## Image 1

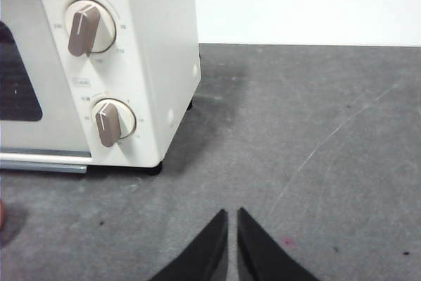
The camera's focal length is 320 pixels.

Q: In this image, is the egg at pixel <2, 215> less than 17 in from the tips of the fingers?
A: yes
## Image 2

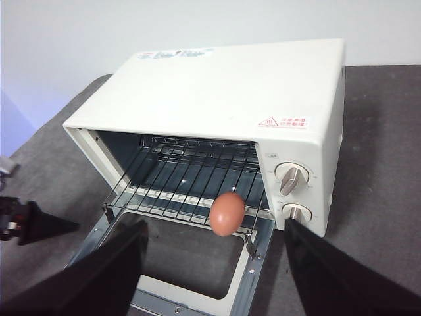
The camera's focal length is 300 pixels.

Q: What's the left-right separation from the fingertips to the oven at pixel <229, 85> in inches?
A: right: 0.7
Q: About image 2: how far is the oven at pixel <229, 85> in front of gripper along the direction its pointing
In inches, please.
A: 11.3
